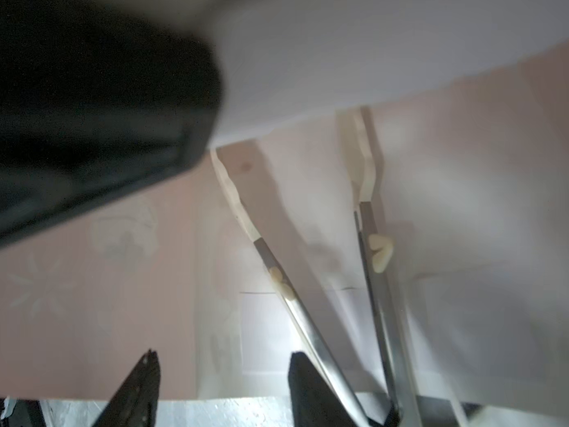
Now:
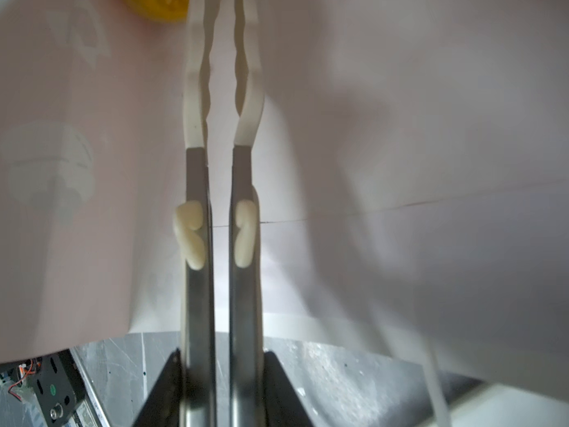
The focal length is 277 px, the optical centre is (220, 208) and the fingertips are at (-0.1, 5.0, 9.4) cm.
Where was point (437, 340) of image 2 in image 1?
[455, 377]
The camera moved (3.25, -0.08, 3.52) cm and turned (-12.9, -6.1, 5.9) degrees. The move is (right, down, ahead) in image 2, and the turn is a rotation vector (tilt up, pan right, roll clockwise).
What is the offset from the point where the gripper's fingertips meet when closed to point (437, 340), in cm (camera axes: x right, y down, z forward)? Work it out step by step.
In image 1: (455, 377)
Lens distortion: small, but non-square pixels can throw off triangulation
Estimated depth ≈ 12.9 cm
Right of the camera ≈ 10.1 cm
Down from the camera ≈ 5.8 cm
Offset = (right, down, depth) − fingertips = (10.1, 5.8, 12.9) − (-0.1, 5.0, 9.4) = (10.2, 0.8, 3.5) cm
Between the fingers? no
